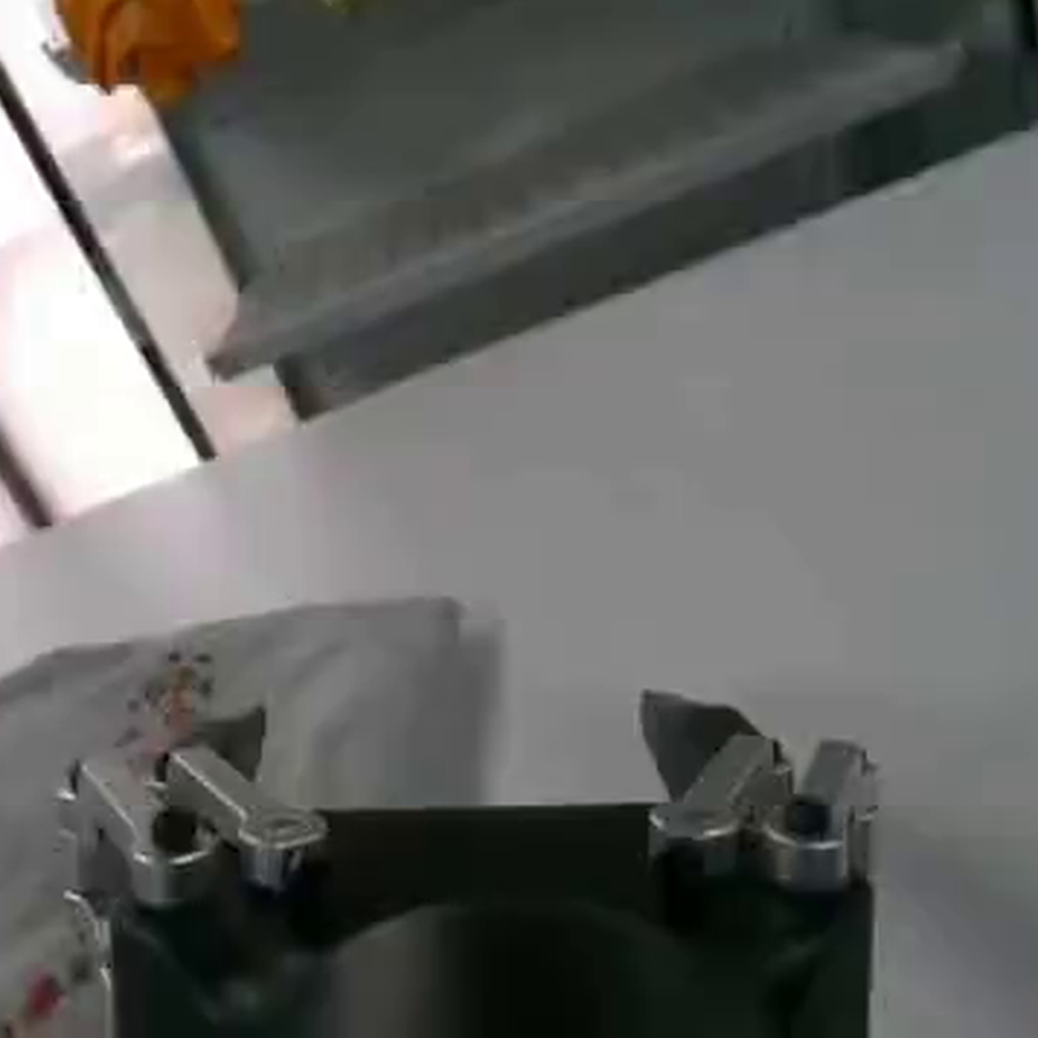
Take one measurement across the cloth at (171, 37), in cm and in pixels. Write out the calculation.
True size: about 18.7 cm
Endpoints: (68, 37), (239, 37)
Size in the image = 239 - 68 = 171 px
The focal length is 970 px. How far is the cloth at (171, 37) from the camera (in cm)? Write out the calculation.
Distance = focal length * true size / size in the image = 970 * 18.7 / 171 = 106.1 cm
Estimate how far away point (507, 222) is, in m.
1.132
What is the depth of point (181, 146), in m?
1.421
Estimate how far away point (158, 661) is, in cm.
38.5
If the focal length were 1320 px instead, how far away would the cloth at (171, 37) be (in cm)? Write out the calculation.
Distance = focal length * true size / size in the image = 1320 * 18.7 / 171 = 144.4 cm
